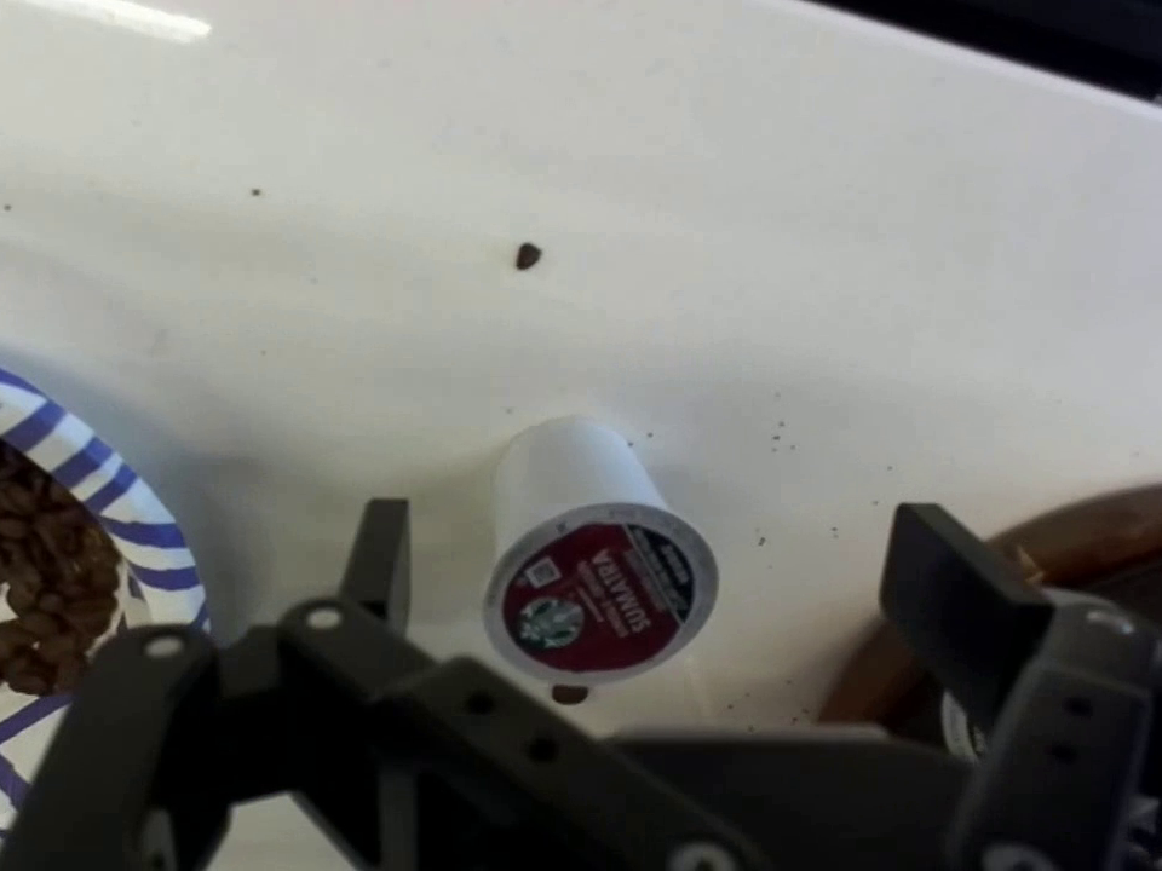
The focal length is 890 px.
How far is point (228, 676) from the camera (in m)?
0.111
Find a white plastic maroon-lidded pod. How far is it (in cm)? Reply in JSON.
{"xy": [602, 590], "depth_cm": 18.3}
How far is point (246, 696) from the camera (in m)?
0.110
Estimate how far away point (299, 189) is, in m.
0.180
